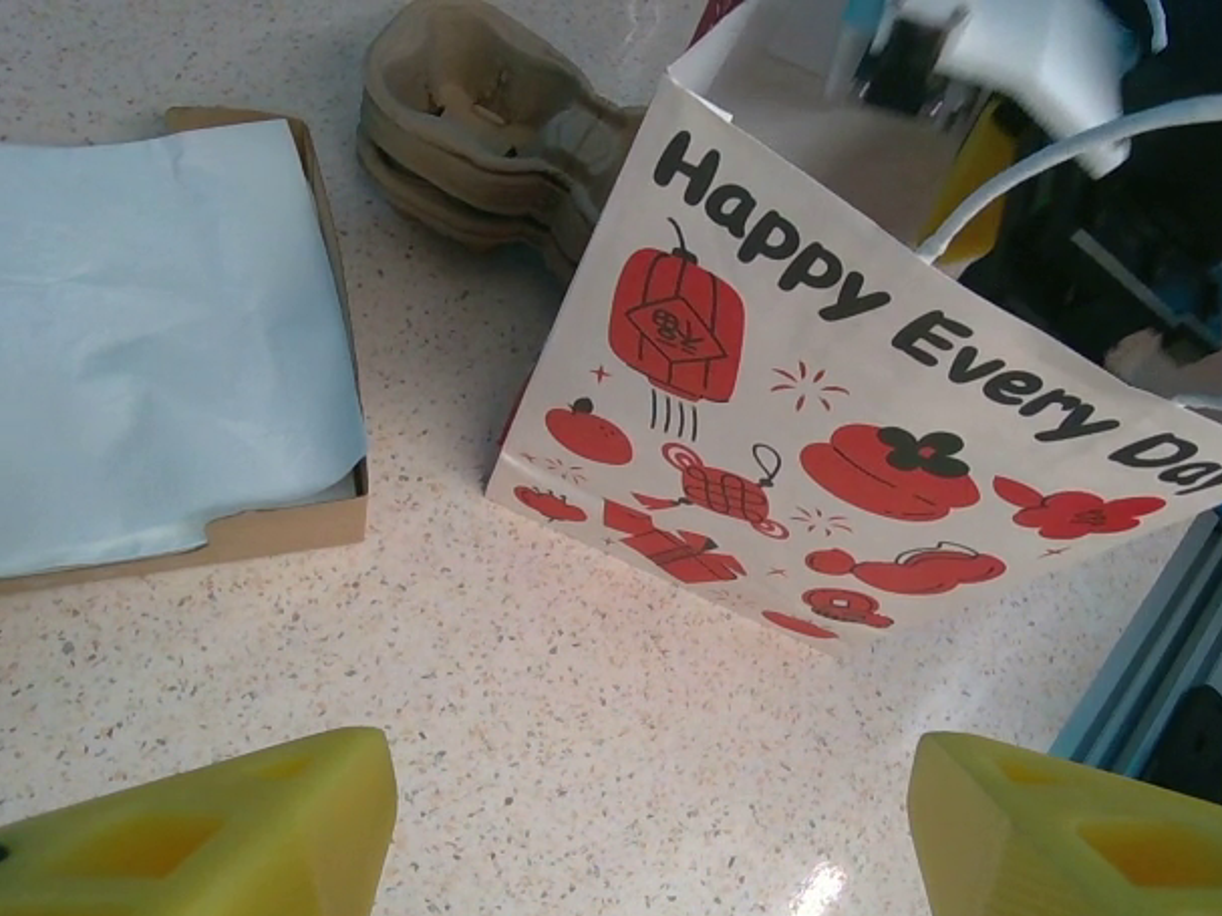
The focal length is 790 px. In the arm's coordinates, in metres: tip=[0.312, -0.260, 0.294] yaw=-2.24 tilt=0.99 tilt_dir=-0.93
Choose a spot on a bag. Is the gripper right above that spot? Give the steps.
Bag: at (772, 411)
Going straight down, the gripper lands at: (416, 846)
Gap right in the image ≈ 0.078 m
Gap up in the image ≈ 0.124 m
Image right, in the arm's axes = (cos(yaw), sin(yaw)) = (cos(-2.24), sin(-2.24)) = (-0.620, -0.784)
Image up, in the arm's axes = (-sin(yaw), cos(yaw)) = (0.784, -0.620)
Move = gap right × image right + gap up × image up = 0.078 × (-0.620, -0.784) + 0.124 × (0.784, -0.620) = (0.049, -0.138) m
Target = tip + move = (0.312, -0.260) + (0.049, -0.138) = (0.361, -0.398) m
Distance to move = √(0.049² + (-0.138)²) = 0.146 m
Lined up (within 0.02 m)? 0.146 ≥ 0.02, so no
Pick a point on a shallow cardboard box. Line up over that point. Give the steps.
Shallow cardboard box: at (339, 522)
Going straight down, the gripper lands at: (416, 846)
Gap right in the image ≈ -0.053 m
Gap up in the image ≈ 0.126 m
Image right, in the arm's axes = (cos(yaw), sin(yaw)) = (cos(-2.24), sin(-2.24)) = (-0.620, -0.784)
Image up, in the arm's axes = (-sin(yaw), cos(yaw)) = (0.784, -0.620)
Move = gap right × image right + gap up × image up = -0.053 × (-0.620, -0.784) + 0.126 × (0.784, -0.620) = (0.132, -0.037) m
Target = tip + move = (0.312, -0.260) + (0.132, -0.037) = (0.444, -0.297) m
Distance to move = √(0.132² + (-0.037)²) = 0.137 m
Lined up before the move (within 0.02 m)? 0.137 ≥ 0.02, so no
